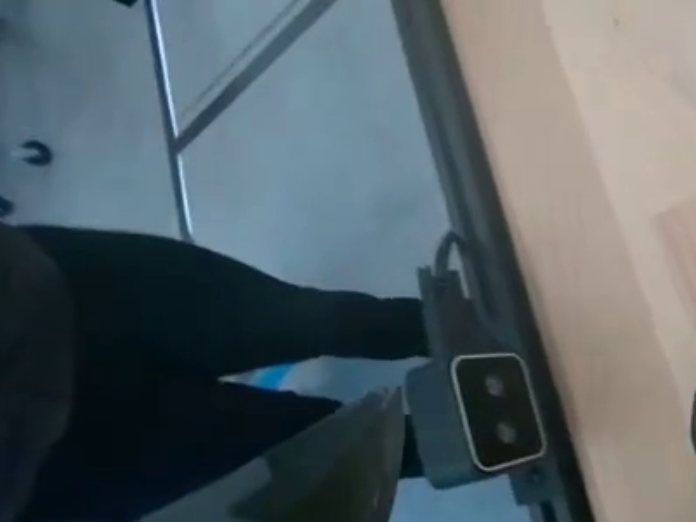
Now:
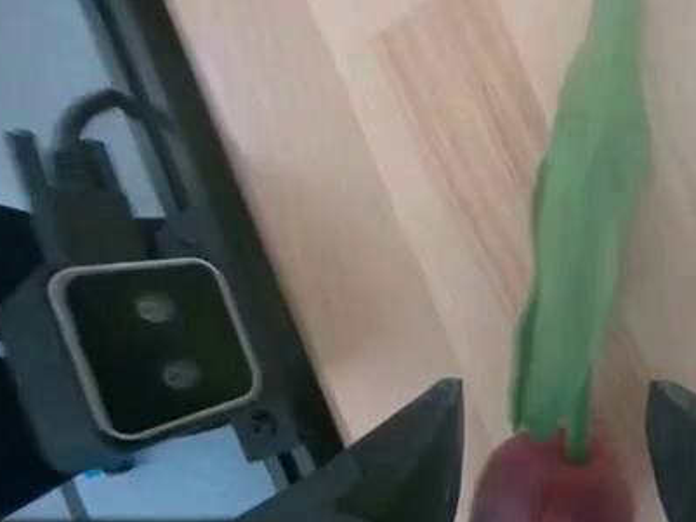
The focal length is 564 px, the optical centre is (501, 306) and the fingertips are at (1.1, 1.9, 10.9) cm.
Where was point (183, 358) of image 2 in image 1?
[507, 422]
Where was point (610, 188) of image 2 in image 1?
out of view
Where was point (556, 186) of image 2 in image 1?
out of view
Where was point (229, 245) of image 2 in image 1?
[527, 346]
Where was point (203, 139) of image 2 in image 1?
[513, 272]
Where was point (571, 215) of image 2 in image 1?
out of view
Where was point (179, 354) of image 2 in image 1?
[506, 419]
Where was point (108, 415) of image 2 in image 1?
[476, 453]
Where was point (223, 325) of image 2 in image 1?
[526, 402]
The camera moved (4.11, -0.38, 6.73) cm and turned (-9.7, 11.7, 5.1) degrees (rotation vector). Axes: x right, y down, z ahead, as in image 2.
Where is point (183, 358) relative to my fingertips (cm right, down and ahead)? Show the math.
Match in image 1: (507, 422)
Lens distortion: small
Without the rotation = (507, 422) rotated by (9.7, -11.7, -5.1) degrees = (398, 330)
Parallax in x = 398 − 183 = 215 px
Pixels from centre = 398 − 501 = -103 px
Depth = (focal length × move right − pixels from centre × move ahead) / parallax = (564 × 4.11 − (-103) × 6.73) / 215 = (2318.04 − (-693.19)) / 215 = 3011.23 / 215 = 14.0 cm
Right of the camera = (x − centre x) × depth / focal length = (183 − 501) × 14.0 / 564 = -7.9 cm
Down from the camera = (y − centre y) × depth / focal length = (358 − 306) × 14.0 / 564 = 1.3 cm
From the fingertips = (right, down, depth) − fingertips = (-7.9, 1.3, 14.0) − (1.1, 1.9, 10.9) = (-9.0, -0.6, 3.1) cm
Would the fingertips close on that exact spot? no
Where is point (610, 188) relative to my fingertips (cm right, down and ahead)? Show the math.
Match in image 1: out of view, so can't triangulate
Depth by eye ≈ 11.9 cm
Right of the camera = (x − centre x) × depth / focal length = (610 − 501) × 11.9 / 564 = 2.3 cm
Down from the camera = (y − centre y) × depth / focal length = (188 − 306) × 11.9 / 564 = -2.5 cm
From the fingertips = (right, down, depth) − fingertips = (2.3, -2.5, 11.9) − (1.1, 1.9, 10.9) = (1.2, -4.4, 1.0) cm
Would the fingertips close on that exact spot? no
